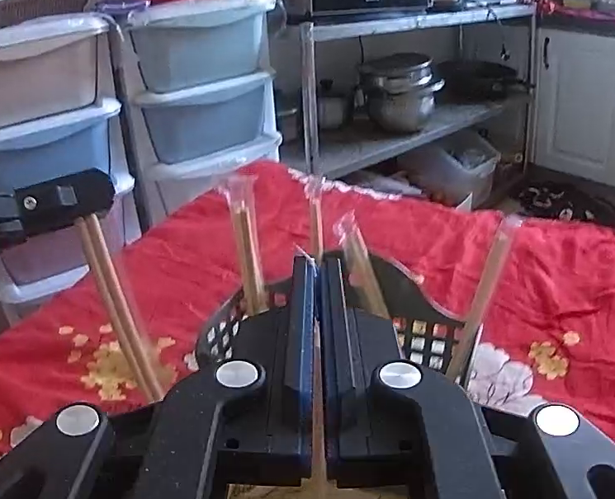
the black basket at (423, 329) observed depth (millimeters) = 339
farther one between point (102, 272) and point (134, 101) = point (134, 101)
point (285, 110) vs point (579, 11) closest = point (285, 110)
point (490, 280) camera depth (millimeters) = 301
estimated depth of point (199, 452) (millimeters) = 66
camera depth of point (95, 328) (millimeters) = 505
